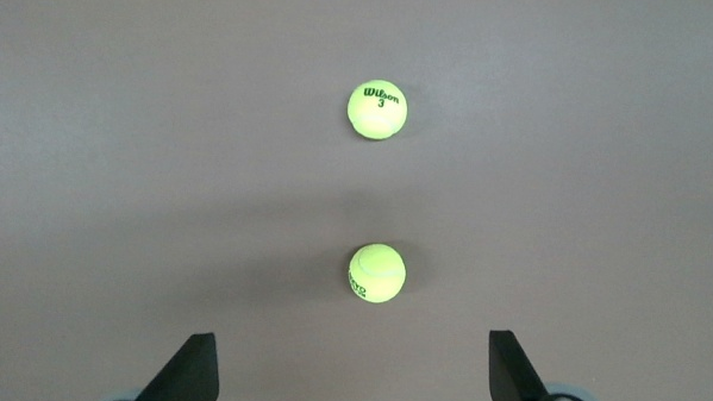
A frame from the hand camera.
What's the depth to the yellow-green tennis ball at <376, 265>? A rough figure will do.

About 52 cm.

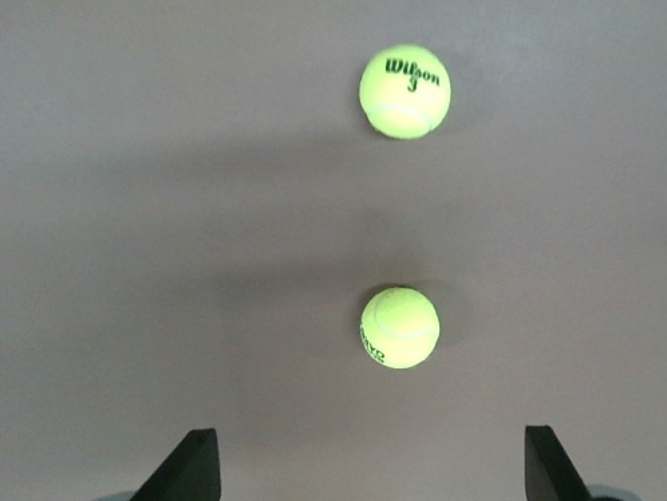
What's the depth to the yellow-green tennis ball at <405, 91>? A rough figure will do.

About 36 cm.

